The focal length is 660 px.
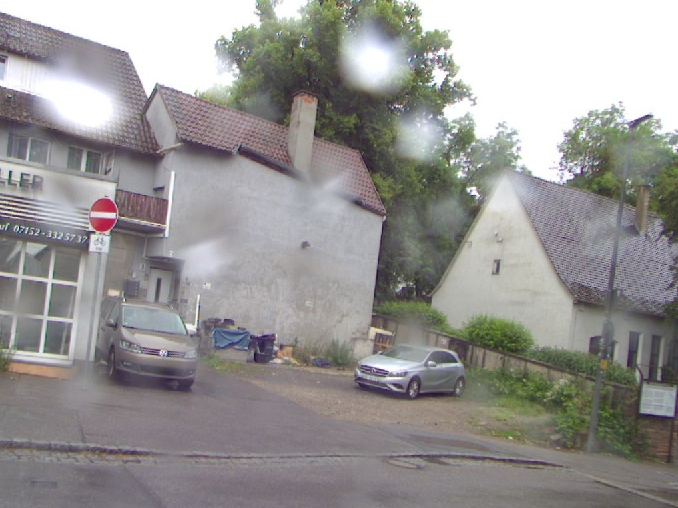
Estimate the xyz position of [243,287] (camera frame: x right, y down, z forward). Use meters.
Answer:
(-3.63, 1.19, 24.49)

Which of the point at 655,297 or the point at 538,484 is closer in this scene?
the point at 538,484

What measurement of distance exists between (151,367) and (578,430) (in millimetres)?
10791

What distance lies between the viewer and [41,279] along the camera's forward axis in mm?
11355

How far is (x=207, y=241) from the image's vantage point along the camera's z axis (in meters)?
23.8

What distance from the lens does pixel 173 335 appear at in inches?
528

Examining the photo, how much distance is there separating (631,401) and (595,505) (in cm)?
955

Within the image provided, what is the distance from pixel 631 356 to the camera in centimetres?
3129

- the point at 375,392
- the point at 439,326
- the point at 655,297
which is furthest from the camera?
the point at 655,297

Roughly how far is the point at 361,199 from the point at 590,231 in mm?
13251

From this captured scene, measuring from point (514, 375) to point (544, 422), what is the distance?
411 cm

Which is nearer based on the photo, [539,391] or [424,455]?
[424,455]

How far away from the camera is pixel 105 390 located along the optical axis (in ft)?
36.6

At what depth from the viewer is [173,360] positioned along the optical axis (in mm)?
13041

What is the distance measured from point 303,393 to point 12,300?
7532 millimetres

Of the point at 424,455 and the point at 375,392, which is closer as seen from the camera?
the point at 424,455

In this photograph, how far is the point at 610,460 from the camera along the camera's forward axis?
15902mm

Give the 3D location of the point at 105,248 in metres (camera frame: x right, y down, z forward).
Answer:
(-3.98, -0.11, 10.86)

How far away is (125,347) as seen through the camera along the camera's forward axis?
13.0 m

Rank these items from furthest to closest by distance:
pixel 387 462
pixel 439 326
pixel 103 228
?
1. pixel 439 326
2. pixel 103 228
3. pixel 387 462

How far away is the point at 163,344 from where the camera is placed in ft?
43.1

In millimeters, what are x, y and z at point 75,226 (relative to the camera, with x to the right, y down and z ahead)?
(-5241, -544, 12686)

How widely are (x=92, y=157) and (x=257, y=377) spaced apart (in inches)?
414
